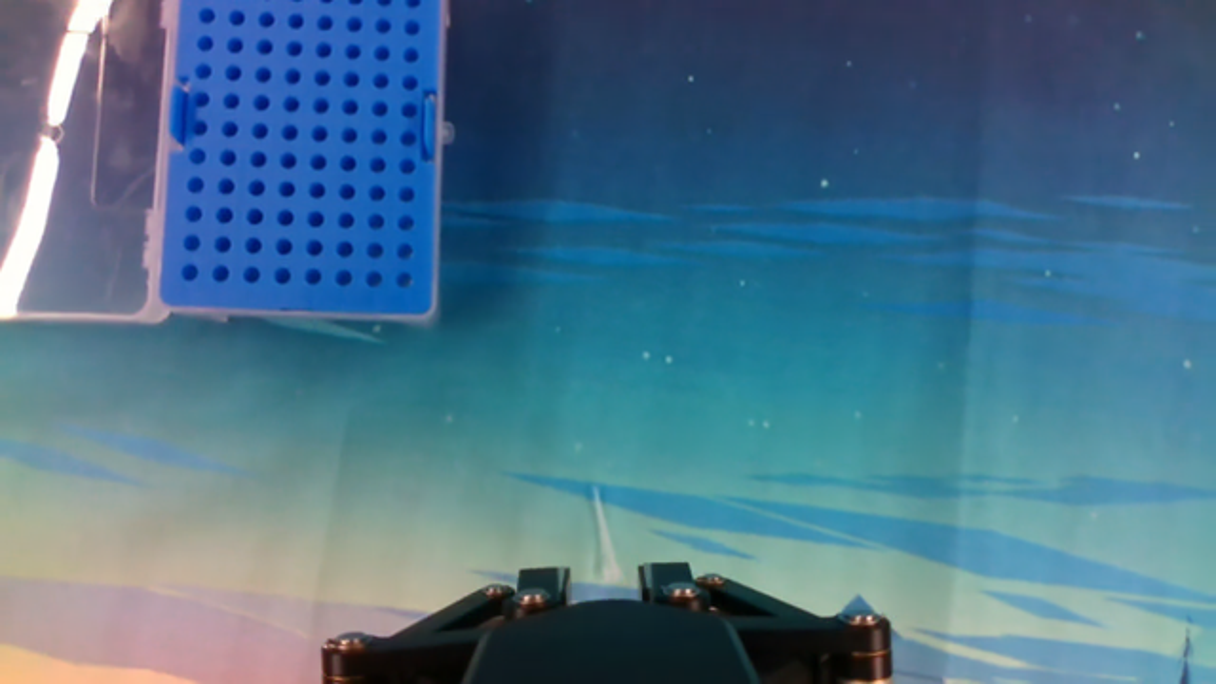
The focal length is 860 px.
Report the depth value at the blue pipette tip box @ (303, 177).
~26.8 cm

